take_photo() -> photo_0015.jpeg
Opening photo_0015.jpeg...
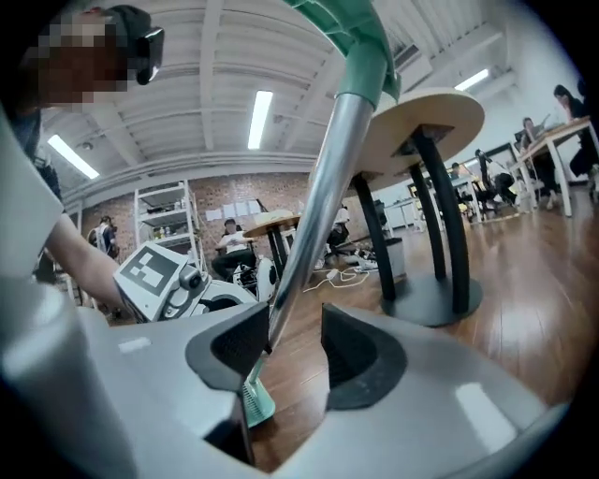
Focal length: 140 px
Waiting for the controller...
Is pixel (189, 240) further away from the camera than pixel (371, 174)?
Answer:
yep
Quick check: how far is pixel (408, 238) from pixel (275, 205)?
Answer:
~2.81m
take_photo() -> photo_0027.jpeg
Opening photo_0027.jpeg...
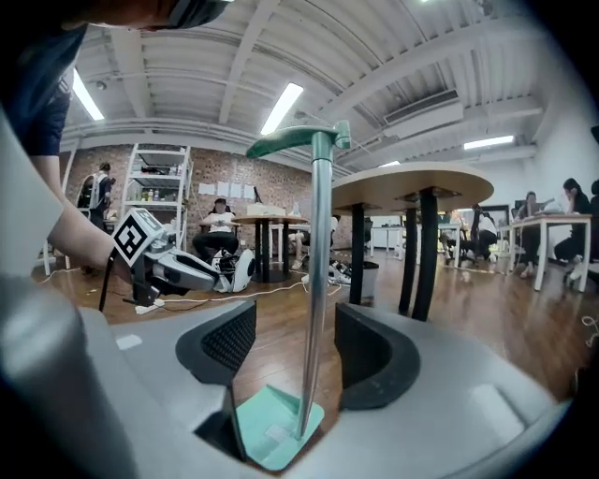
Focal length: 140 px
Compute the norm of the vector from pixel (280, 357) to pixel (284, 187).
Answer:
~3.23m
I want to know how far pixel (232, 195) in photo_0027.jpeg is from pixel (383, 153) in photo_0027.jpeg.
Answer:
~4.02m
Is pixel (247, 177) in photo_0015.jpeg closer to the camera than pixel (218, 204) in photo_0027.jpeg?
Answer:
nope
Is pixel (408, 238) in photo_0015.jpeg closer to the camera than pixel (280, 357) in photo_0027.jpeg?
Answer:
nope
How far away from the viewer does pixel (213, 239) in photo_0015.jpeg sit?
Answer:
~2.48m
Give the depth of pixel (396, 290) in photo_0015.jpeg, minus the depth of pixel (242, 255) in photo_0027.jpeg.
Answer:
-0.43m
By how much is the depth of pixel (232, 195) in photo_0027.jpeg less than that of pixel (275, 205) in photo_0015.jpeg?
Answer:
0.50m
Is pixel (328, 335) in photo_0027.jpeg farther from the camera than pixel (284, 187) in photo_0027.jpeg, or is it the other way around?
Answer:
pixel (284, 187) in photo_0027.jpeg
